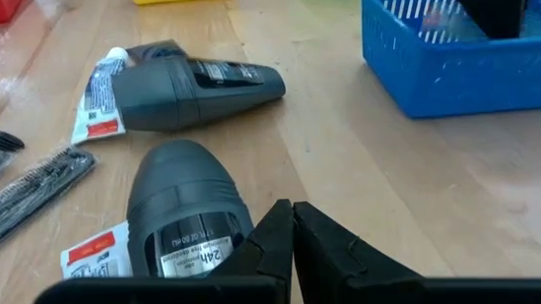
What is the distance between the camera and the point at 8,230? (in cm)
15.1 centimetres

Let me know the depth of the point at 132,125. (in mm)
185 millimetres

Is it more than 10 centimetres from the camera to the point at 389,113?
yes

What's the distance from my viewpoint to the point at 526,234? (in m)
0.155 metres

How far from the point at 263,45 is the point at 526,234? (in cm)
24.2 centimetres

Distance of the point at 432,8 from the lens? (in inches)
10.6 inches

